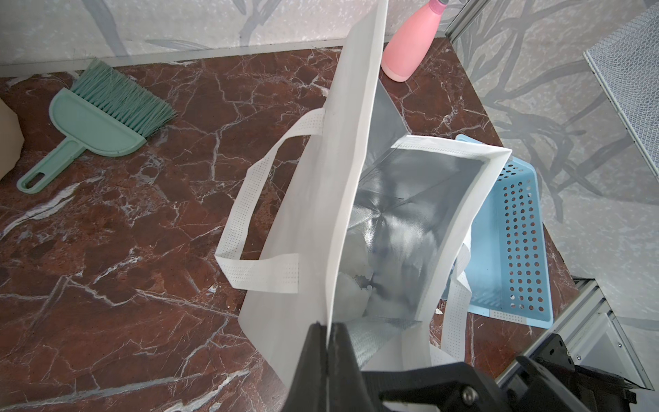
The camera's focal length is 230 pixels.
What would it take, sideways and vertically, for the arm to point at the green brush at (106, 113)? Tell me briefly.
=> The move is 32.2 cm to the left and 4.7 cm up.
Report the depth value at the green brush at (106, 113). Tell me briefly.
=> 33.4 cm.
